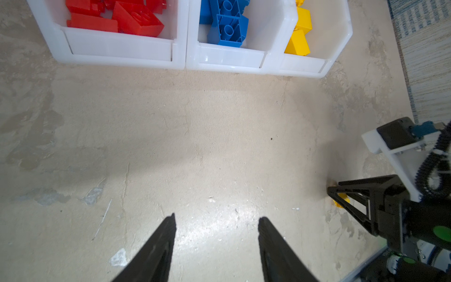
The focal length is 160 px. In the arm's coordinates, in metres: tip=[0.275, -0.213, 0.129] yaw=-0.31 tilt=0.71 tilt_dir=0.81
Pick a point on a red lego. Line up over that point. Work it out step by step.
Red lego: pixel (137, 21)
Spot straight below the gripper: (185, 194)
Offset right in the image ≈ -0.063 m
Offset up in the image ≈ 0.176 m
Image right, in the arm's axes = (cos(yaw), sin(yaw)) = (cos(-0.31), sin(-0.31)) = (0.952, -0.305)
Image up, in the arm's axes = (-sin(yaw), cos(yaw)) = (0.305, 0.952)
Move = offset right · image right + offset up · image up = -0.063 · (0.952, -0.305) + 0.176 · (0.305, 0.952) = (-0.006, 0.187) m
New position = tip + move = (0.275, -0.213) + (-0.006, 0.187) = (0.269, -0.026) m
Distance to move = √((-0.006)² + 0.187²) = 0.187 m
Already lined up (within 0.02 m)? 0.187 ≥ 0.02, so no
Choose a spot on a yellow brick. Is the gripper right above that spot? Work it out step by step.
Yellow brick: pixel (298, 46)
Spot straight below the gripper: (185, 194)
Offset right in the image ≈ 0.163 m
Offset up in the image ≈ 0.206 m
Image right, in the arm's axes = (cos(yaw), sin(yaw)) = (cos(-0.31), sin(-0.31)) = (0.952, -0.305)
Image up, in the arm's axes = (-sin(yaw), cos(yaw)) = (0.305, 0.952)
Move = offset right · image right + offset up · image up = 0.163 · (0.952, -0.305) + 0.206 · (0.305, 0.952) = (0.218, 0.146) m
New position = tip + move = (0.275, -0.213) + (0.218, 0.146) = (0.493, -0.067) m
Distance to move = √(0.218² + 0.146²) = 0.262 m
Lined up (within 0.02 m)? 0.262 ≥ 0.02, so no
